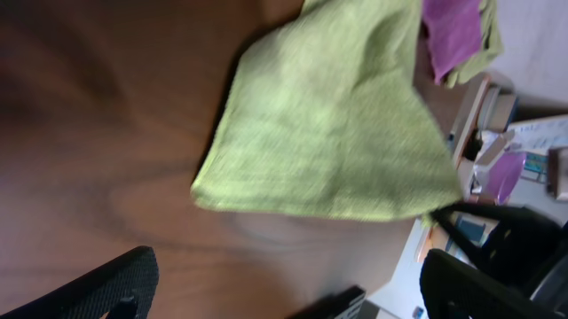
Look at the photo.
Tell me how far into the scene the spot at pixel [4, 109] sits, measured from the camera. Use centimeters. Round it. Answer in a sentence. Along the camera's viewing axis, the spot at pixel [4, 109] is 11cm out.
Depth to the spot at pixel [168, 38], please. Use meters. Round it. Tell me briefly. The spot at pixel [168, 38] sits 0.15m from the camera.
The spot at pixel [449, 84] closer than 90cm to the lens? Yes
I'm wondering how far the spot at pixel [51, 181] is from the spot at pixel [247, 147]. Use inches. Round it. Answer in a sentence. In the real scene, the spot at pixel [247, 147] and the spot at pixel [51, 181] are separated by 4in, point to point.
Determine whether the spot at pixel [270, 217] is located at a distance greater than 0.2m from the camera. Yes
